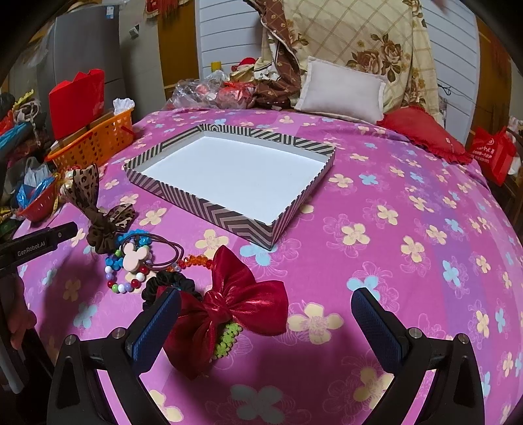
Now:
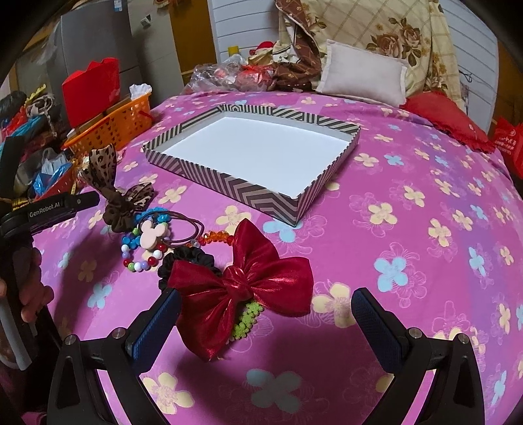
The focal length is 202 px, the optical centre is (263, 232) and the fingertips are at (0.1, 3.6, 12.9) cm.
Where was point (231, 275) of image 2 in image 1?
[211, 299]
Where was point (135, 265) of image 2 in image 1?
[119, 286]
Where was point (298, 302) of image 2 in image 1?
[275, 323]
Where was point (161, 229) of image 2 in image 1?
[143, 252]
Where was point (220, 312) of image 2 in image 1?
[202, 333]
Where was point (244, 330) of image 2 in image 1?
[225, 348]
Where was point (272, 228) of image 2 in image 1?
[248, 251]
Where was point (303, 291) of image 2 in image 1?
[279, 312]
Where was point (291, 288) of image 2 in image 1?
[267, 310]
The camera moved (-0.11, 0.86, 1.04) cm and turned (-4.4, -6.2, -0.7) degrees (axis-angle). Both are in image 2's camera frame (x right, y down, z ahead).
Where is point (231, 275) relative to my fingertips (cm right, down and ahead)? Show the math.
Same point in image 1: (211, 299)
Lens distortion: small
With the camera's turn undone = (211, 299) rotated by (4.4, 6.2, 0.7) degrees = (234, 280)
Parallax in y = 280 - 275 = 5 px, too small to triangulate
Depth ≈ 13.6 cm
Right of the camera = (x - centre x) · depth / focal length = (231 - 263) · 13.6 / 202 = -2.2 cm
Down from the camera = (y - centre y) · depth / focal length = (275 - 232) · 13.6 / 202 = 2.9 cm
From the fingertips = (right, down, depth) - fingertips = (-2.2, 2.9, 13.6) - (0.1, 3.6, 12.9) = (-2.3, -0.7, 0.7) cm
If I closed now, would that point be between the fingertips? maybe
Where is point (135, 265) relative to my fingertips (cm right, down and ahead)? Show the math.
Same point in image 1: (119, 286)
Lens distortion: too large to triangulate
Depth ≈ 17.8 cm
Right of the camera ≈ -13.2 cm
Down from the camera ≈ 3.4 cm
From the fingertips = (right, down, depth) - fingertips = (-13.2, 3.4, 17.8) - (0.1, 3.6, 12.9) = (-13.3, -0.2, 4.9) cm
If I closed now, would that point be between the fingertips? no
